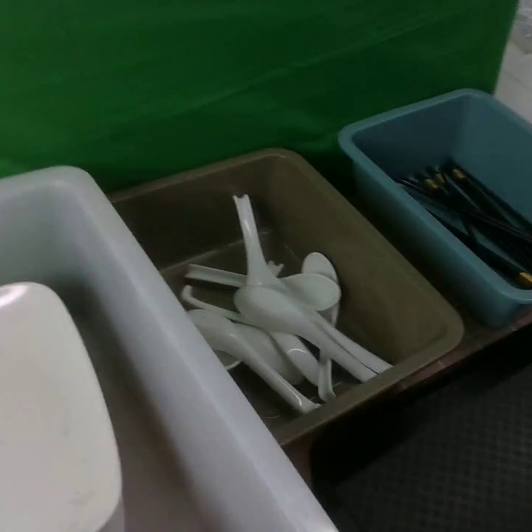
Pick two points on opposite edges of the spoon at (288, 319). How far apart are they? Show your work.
True span ≈ 12.4 cm
Edges: (236, 292), (353, 354)
Span in the image = √((353 − 236)² + (354 − 292)²) = 132 px
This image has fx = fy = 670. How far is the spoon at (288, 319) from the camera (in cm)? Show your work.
Depth = focal length × true span / span in the image = 670 × 12.4 / 132 = 62.9 cm
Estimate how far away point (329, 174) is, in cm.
78.8
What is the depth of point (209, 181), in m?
0.657
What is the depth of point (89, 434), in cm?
46.6
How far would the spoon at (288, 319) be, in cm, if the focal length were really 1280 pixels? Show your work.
Depth = focal length × true span / span in the image = 1280 × 12.4 / 132 = 120.2 cm
